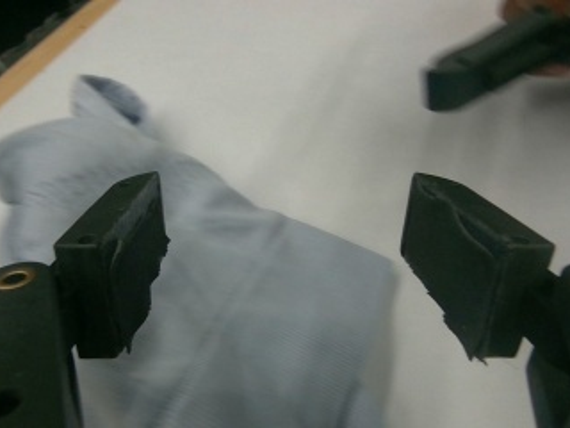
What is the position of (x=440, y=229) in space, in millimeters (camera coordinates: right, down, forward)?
(36, 3, 91)

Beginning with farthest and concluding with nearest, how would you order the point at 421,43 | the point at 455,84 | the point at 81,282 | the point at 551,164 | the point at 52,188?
the point at 421,43 > the point at 551,164 > the point at 52,188 > the point at 455,84 > the point at 81,282

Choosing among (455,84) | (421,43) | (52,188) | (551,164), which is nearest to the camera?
(455,84)

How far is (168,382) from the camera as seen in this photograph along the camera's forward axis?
0.17 metres

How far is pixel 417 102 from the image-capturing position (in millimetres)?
270

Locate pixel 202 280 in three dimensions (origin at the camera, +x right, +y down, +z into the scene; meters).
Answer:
(-0.043, 0.035, 0.198)

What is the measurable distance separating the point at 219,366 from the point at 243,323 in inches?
0.87

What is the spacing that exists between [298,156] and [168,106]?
12.9 cm

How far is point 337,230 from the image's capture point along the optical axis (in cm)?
21.9

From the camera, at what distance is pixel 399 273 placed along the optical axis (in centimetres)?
19.9

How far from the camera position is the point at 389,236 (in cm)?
21.2

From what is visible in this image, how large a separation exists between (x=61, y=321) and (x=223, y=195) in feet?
0.56

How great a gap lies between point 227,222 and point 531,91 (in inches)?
8.43

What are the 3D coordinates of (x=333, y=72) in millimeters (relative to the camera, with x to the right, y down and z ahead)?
(38, -110, 304)

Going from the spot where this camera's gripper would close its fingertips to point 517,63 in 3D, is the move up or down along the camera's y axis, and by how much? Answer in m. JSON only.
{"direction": "up", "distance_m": 0.054}

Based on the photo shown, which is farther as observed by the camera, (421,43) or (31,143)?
(421,43)

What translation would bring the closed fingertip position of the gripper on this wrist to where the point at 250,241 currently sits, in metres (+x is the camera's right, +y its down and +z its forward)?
(-0.021, 0.013, 0.100)

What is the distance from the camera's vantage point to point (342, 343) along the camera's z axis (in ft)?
0.59

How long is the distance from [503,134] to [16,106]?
412 mm

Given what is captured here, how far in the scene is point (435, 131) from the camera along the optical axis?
25.2 cm

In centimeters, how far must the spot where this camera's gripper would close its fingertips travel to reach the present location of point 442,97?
7.5

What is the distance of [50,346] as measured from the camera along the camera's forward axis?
0.05m

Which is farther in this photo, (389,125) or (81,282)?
(389,125)

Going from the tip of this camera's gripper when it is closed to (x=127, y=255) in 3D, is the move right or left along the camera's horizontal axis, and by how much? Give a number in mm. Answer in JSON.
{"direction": "left", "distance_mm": 35}

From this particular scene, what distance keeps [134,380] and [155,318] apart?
0.03 metres

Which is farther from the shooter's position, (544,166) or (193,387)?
(544,166)

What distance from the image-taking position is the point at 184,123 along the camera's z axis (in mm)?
297
